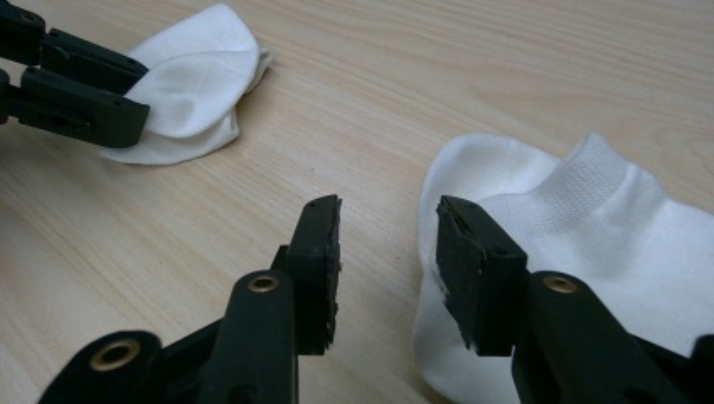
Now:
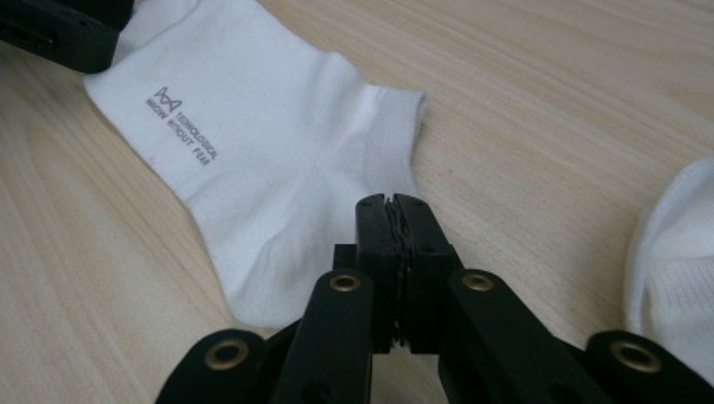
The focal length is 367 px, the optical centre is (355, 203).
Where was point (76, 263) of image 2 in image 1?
[2, 279]
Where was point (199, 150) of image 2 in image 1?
moved
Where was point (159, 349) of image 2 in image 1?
[75, 334]
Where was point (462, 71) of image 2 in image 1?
[325, 94]
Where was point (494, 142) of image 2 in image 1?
[347, 144]
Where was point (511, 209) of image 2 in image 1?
[357, 192]
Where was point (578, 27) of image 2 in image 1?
[414, 53]
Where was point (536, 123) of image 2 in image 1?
[379, 127]
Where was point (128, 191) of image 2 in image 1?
[51, 216]
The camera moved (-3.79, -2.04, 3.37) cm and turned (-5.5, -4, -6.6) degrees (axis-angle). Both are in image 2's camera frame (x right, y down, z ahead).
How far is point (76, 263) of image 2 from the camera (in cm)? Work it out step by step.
Match in image 1: (2, 279)
Lens distortion: small
Corrected for the turn = (2, 279) rotated by (5.5, 4, 6.6) degrees = (47, 203)
Disparity in y = 203 - 263 = -60 px
Pixels from centre = 203 - 203 = 0 px
Depth = (focal length · move down - pixels from centre · move ahead) / disparity = (367 · (-2.04) - 0 · 3.37) / (-60) = (-748.68 - 0) / (-60) = -748.68 / (-60) = 12.5 cm
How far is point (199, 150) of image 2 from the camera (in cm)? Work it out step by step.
Match in image 1: it moved, so can't triangulate
Depth by eye ≈ 14.0 cm
